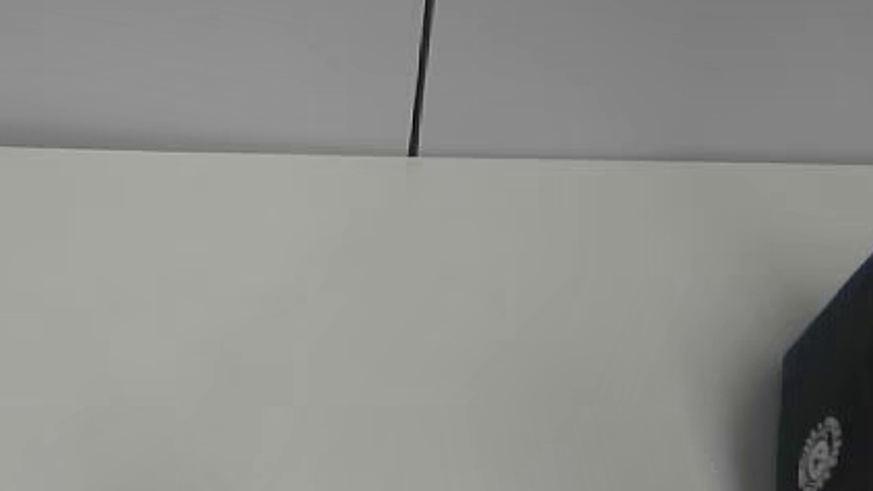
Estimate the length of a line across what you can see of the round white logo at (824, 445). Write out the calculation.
Real size ≈ 3.2 cm
Edges: (803, 489), (837, 421)
Size in pixels = √((837 - 803)² + (489 - 421)²) = 76 px
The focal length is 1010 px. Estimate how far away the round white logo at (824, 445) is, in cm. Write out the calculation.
Distance = focal length · real size / size in pixels = 1010 · 3.2 / 76 = 42.5 cm
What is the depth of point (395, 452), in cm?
50.3
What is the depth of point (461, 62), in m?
0.709
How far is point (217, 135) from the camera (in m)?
0.743
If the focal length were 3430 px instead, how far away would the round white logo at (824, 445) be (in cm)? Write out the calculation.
Distance = focal length · real size / size in pixels = 3430 · 3.2 / 76 = 144.4 cm
